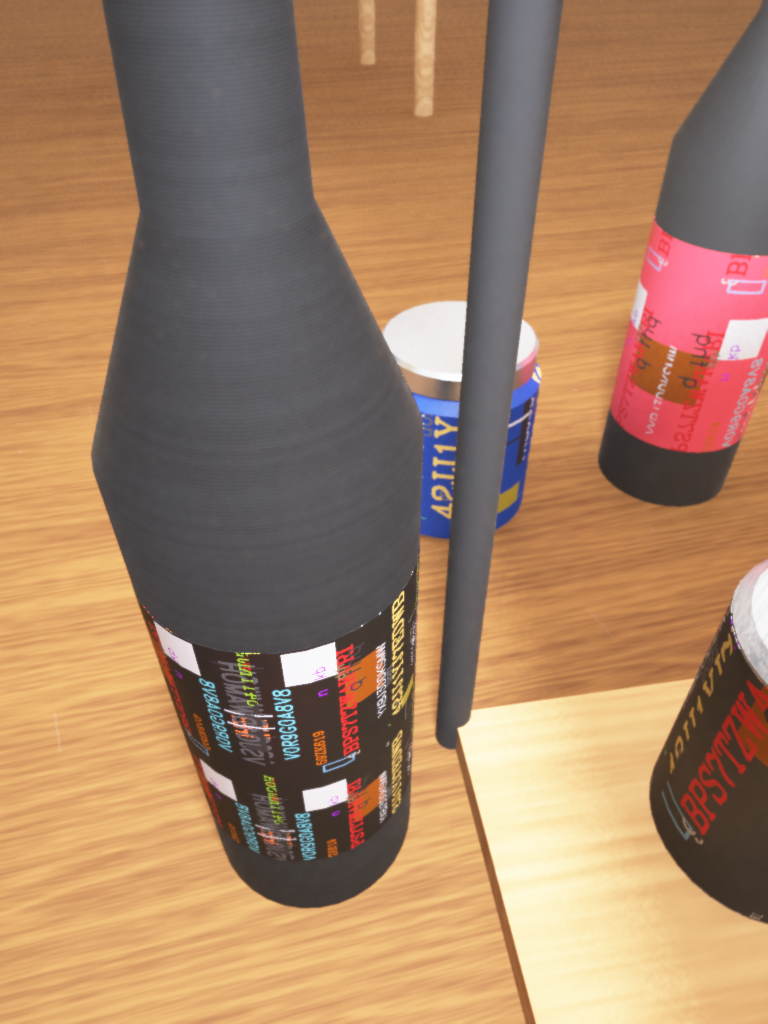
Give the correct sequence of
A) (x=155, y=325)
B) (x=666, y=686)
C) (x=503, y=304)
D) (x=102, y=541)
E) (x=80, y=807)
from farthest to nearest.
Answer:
(x=102, y=541) > (x=666, y=686) > (x=80, y=807) > (x=503, y=304) > (x=155, y=325)

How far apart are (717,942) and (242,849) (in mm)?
161

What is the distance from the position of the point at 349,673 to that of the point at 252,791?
59mm

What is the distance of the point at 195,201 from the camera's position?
4.79 inches

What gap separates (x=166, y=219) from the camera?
12.5 centimetres

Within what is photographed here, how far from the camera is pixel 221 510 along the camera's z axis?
0.461ft

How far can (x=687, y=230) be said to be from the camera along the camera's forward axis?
33.8 cm

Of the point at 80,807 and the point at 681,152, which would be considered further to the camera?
the point at 681,152

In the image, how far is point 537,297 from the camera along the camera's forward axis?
63.5 centimetres

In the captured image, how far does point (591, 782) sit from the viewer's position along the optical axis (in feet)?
0.93

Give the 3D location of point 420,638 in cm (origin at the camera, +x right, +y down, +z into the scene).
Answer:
(1.8, 6.2, 35.8)

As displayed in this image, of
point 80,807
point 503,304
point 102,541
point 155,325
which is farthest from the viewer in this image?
point 102,541

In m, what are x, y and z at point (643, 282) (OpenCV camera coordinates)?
(0.134, -0.118, 0.377)

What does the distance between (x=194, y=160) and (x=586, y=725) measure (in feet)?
0.86

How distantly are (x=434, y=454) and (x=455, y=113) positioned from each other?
92.7 centimetres

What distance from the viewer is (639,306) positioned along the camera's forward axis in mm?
383

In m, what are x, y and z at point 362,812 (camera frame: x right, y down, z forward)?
(-0.007, 0.095, 0.231)

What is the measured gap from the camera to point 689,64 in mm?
1341

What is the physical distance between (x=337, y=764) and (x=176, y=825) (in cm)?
12.2

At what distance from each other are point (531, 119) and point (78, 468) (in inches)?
15.14

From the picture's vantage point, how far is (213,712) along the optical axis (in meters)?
0.19

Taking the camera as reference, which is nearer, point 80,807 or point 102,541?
point 80,807
